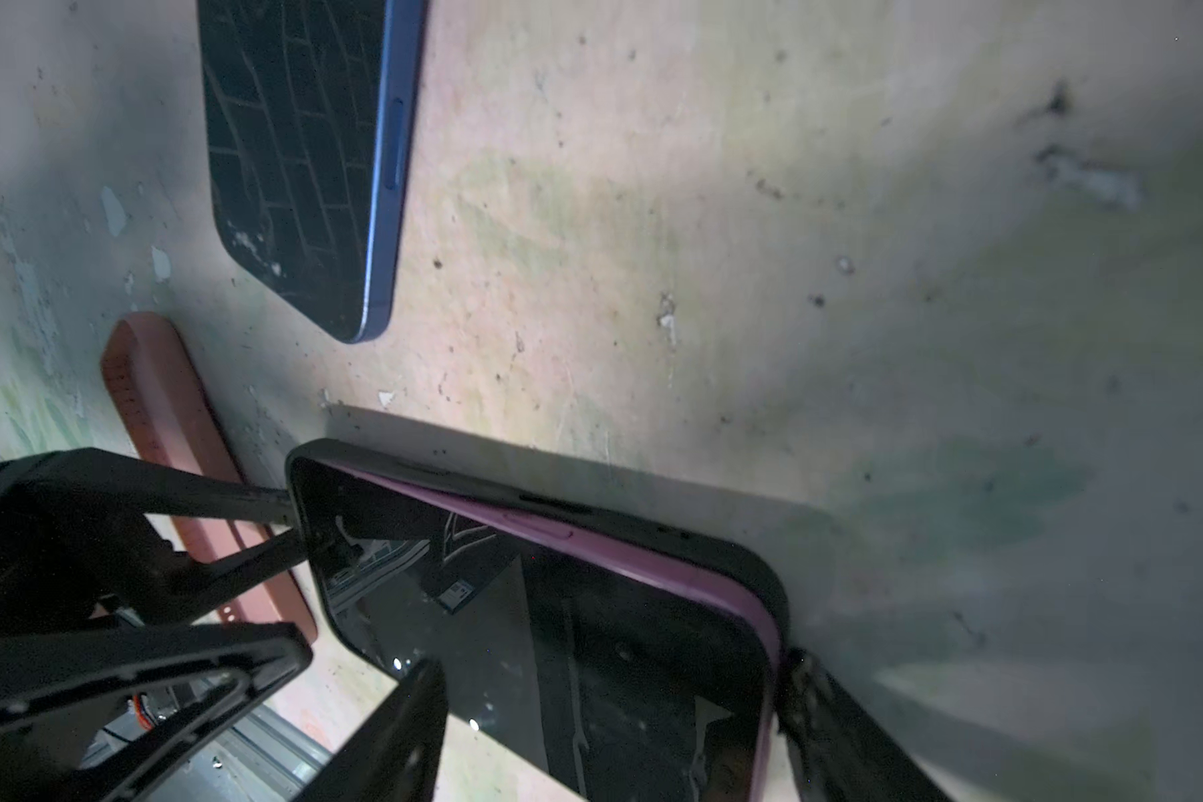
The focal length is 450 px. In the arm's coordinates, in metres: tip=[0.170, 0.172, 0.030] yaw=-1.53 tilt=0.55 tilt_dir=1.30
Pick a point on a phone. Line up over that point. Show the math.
Phone: pixel (601, 627)
Spot straight below the gripper: (609, 664)
Error right in the picture ≈ -0.002 m
Error up in the picture ≈ 0.009 m
Picture right, in the arm's axes = (cos(yaw), sin(yaw)) = (cos(-1.53), sin(-1.53)) = (0.041, -0.999)
Picture up, in the arm's axes = (-sin(yaw), cos(yaw)) = (0.999, 0.041)
Move = error right × picture right + error up × picture up = -0.002 × (0.041, -0.999) + 0.009 × (0.999, 0.041) = (0.009, 0.002) m
Goal = tip + move = (0.170, 0.172) + (0.009, 0.002) = (0.179, 0.174) m
Distance to move = √(0.009² + 0.002²) = 0.009 m
Already lined up (within 0.02 m)? 0.009 < 0.02, so yes
